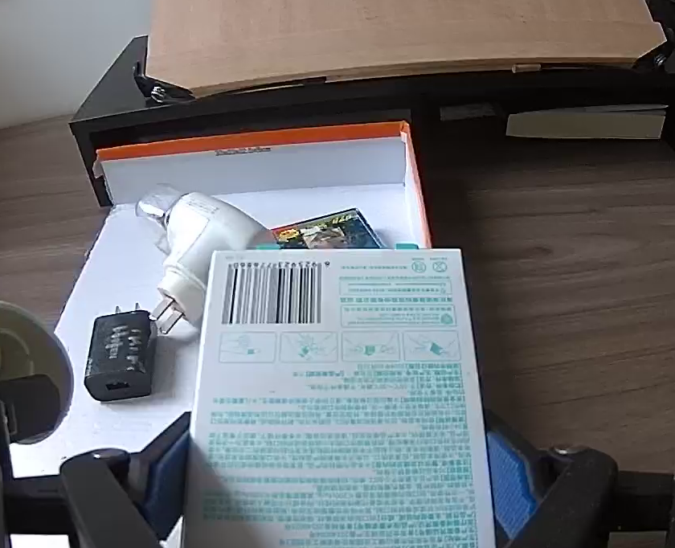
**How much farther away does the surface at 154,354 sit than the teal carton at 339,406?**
By about 181 millimetres.

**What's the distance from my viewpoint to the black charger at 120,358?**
Maybe 288 millimetres.

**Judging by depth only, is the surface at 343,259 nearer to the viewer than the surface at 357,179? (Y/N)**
Y

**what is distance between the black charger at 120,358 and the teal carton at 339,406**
Roughly 199 millimetres.

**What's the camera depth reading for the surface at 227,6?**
Depth: 407 millimetres.

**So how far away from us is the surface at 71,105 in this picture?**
Close to 610 millimetres.

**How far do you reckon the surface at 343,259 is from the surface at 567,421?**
Straight line: 176 millimetres.

